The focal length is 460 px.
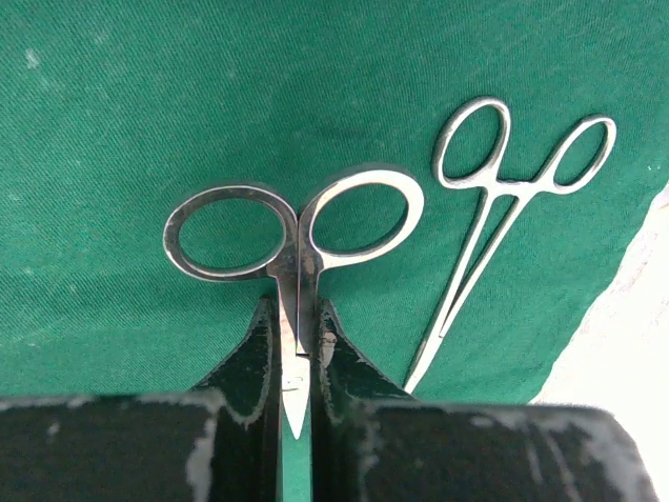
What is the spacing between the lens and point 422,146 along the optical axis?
0.131 meters

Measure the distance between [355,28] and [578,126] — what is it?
8.6 centimetres

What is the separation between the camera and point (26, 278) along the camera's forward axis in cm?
10.9

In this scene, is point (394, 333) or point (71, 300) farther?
point (394, 333)

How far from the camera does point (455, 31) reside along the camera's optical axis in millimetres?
114

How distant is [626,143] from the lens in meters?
0.164

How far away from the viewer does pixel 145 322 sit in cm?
13.1

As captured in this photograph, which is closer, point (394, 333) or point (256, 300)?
point (256, 300)

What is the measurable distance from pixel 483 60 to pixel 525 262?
90mm

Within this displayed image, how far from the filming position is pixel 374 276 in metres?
0.157

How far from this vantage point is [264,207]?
12.3 cm

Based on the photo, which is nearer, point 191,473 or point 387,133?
point 191,473

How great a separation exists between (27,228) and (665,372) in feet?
1.268

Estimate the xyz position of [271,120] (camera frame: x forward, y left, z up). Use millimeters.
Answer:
(110, 15, 32)

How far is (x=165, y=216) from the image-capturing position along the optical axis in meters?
0.114

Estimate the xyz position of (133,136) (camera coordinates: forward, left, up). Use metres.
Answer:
(0.099, 0.045, 0.026)

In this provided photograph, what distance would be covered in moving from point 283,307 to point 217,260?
0.023m

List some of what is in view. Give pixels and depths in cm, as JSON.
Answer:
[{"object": "forceps", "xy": [472, 275], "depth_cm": 17.5}, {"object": "scissors", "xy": [292, 275], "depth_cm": 12.7}]
